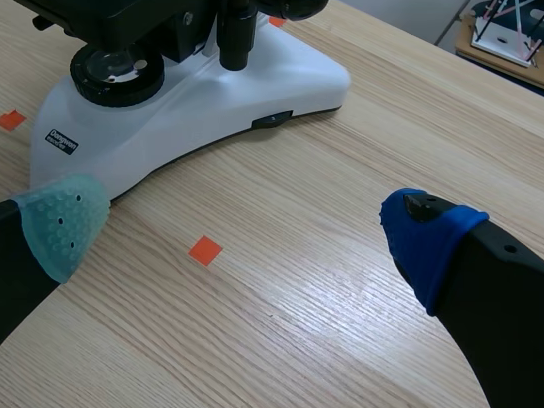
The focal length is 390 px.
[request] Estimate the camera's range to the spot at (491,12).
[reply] The spot at (491,12) lies at roughly 102.4 centimetres from the camera.
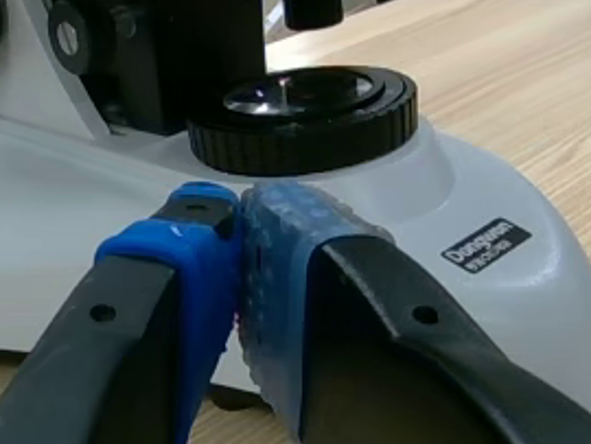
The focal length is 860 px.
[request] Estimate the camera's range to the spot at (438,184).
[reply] The spot at (438,184) lies at roughly 23.3 centimetres from the camera.
